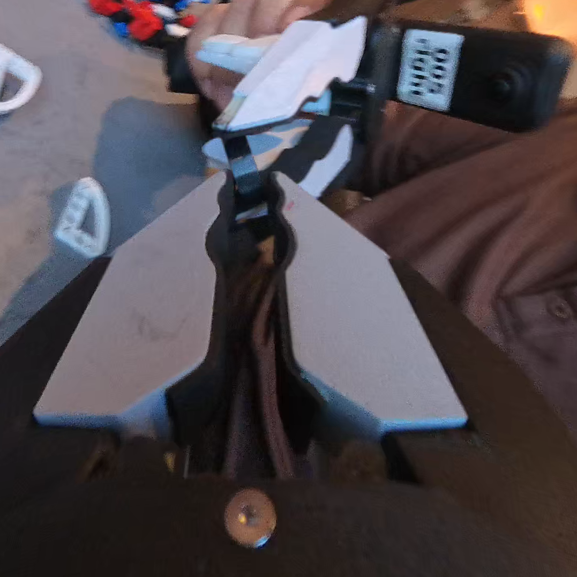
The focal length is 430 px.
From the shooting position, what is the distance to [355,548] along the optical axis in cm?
5.4

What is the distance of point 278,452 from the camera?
12.13 inches

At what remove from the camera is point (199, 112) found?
32.9 cm

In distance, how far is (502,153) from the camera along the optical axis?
1.197 feet

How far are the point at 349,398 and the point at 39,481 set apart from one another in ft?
0.146

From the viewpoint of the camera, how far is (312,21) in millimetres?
146

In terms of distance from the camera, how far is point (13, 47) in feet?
0.642

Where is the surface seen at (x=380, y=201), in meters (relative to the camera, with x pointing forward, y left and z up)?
(0.393, -0.083, 0.083)

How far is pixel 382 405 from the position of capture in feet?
0.233

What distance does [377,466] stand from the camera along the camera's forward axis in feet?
0.210

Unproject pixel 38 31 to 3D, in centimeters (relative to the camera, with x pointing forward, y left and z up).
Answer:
(21.3, 14.2, 14.6)

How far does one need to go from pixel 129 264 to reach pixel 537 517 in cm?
7.8

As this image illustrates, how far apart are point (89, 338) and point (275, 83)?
9.8 cm

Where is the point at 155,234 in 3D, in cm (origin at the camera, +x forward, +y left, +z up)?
(9.9, 3.2, 1.3)

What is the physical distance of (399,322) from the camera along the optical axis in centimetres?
8.4
